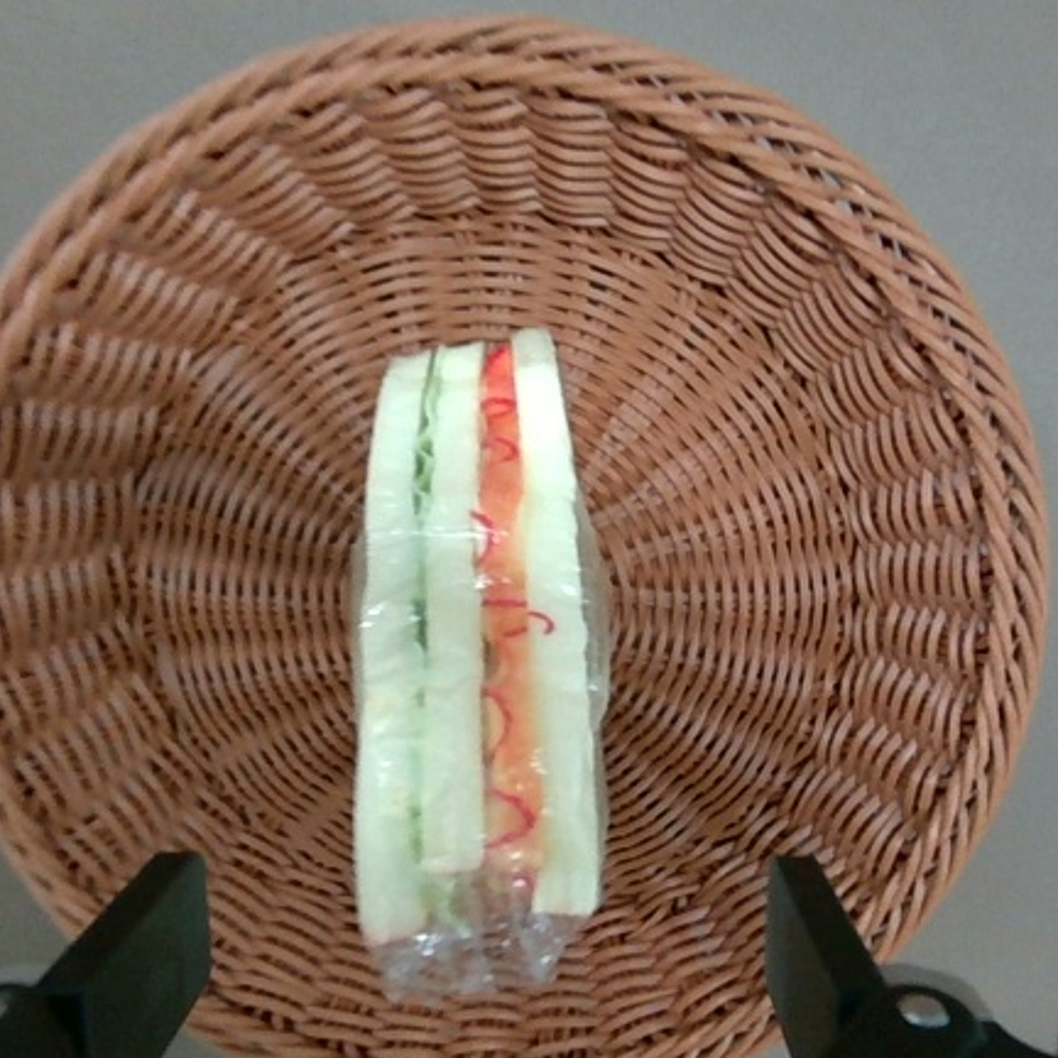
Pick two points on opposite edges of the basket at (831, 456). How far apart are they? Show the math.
Real size ≈ 29.0 cm
Edge pixels: (35, 891), (927, 240)
Apparent size = √((927 - 35)² + (891 - 240)²) = 1104 px
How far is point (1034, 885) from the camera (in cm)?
32.3
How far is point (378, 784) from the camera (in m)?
0.188
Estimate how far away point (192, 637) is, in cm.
29.0
